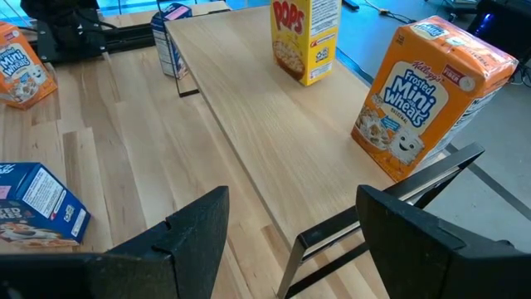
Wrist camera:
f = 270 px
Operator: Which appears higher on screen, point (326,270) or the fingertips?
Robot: the fingertips
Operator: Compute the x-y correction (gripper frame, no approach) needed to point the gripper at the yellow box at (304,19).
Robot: right by 25 millimeters and up by 85 millimeters
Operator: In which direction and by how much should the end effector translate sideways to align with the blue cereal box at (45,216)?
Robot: left by 244 millimeters
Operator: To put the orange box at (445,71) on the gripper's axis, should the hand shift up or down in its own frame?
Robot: up
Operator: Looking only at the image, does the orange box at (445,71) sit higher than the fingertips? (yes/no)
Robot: yes
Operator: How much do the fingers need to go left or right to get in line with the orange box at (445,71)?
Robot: right by 108 millimeters
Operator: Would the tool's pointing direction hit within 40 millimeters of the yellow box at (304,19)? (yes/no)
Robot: no
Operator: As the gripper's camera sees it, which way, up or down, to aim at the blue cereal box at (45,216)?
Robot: down
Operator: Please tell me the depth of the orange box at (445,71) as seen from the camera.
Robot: 181 millimeters
